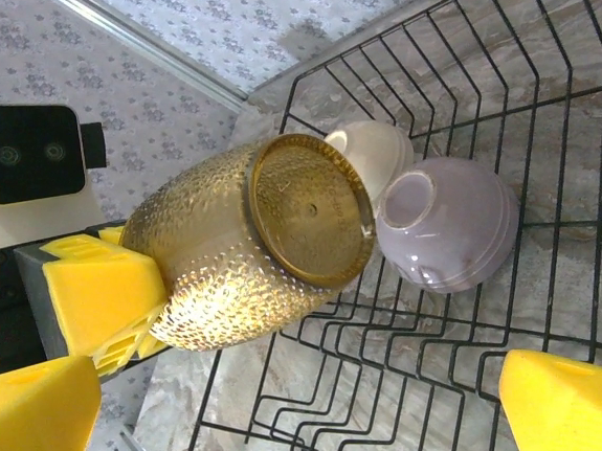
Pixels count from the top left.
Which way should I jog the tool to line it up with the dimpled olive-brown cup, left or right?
left

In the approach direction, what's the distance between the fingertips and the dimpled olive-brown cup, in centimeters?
roughly 2.4 centimetres

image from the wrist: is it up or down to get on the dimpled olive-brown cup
up

